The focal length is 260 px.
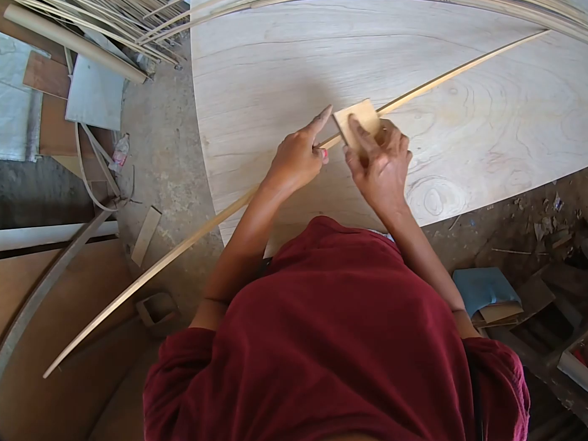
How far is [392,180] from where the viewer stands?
318mm

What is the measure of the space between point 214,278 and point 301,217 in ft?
0.794

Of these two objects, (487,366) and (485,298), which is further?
(485,298)

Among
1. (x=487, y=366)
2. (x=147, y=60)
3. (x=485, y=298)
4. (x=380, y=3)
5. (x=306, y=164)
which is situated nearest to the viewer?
(x=487, y=366)

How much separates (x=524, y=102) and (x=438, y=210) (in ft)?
1.530

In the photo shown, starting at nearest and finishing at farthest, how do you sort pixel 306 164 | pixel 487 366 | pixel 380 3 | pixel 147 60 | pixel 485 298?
pixel 487 366, pixel 306 164, pixel 380 3, pixel 485 298, pixel 147 60

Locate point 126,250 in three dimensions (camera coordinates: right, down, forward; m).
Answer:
(-1.063, 0.200, 1.372)

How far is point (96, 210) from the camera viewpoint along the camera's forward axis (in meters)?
1.222

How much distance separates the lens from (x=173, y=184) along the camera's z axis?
4.389 feet

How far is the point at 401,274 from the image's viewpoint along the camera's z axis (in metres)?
0.253

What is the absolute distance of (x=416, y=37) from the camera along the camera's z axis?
48.4 centimetres

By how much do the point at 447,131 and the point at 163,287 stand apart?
1552mm

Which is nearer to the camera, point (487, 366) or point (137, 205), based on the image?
point (487, 366)

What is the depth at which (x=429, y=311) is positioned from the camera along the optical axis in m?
0.211

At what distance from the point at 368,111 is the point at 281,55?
0.312 meters

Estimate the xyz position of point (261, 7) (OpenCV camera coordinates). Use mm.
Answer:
(-105, -545, 497)

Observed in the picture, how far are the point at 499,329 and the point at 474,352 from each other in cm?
108.9

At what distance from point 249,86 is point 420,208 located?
46.9 centimetres

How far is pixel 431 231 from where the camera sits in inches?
48.74

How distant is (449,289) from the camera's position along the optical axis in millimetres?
327

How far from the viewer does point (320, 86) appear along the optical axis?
51.5 centimetres

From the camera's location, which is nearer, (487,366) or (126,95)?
(487,366)

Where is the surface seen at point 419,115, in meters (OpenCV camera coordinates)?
(0.284, -0.241, 0.508)
